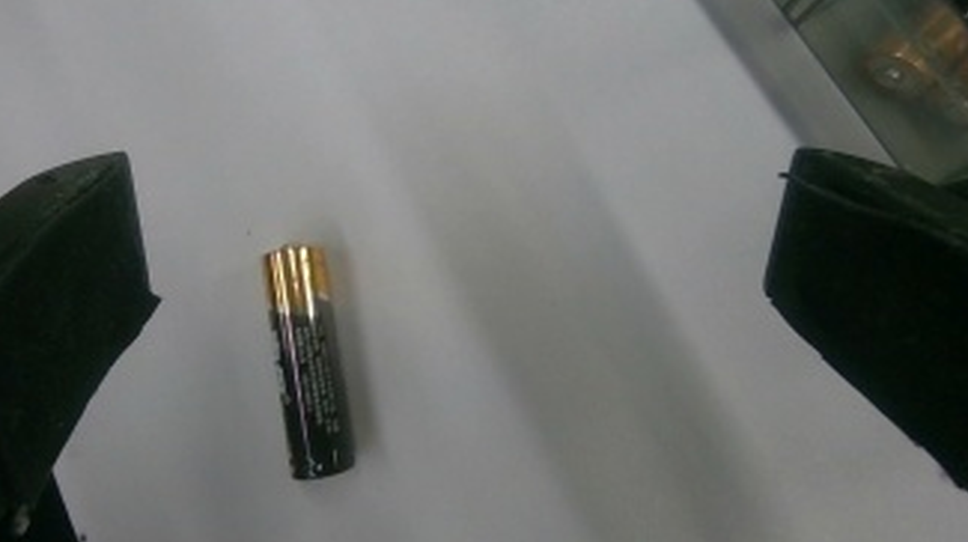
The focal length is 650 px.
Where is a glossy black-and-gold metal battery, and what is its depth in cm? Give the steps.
Pixel: (308, 361)
Edges: (291, 245), (325, 474)
Size in pixels = √((325 - 291)² + (474 - 245)²) = 232 px
Real size ≈ 4.9 cm
Depth = focal length × real size / size in pixels = 650 × 4.9 / 232 = 13.7 cm
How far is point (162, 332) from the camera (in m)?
0.15
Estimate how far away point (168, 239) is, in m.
0.16
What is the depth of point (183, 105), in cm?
16.4
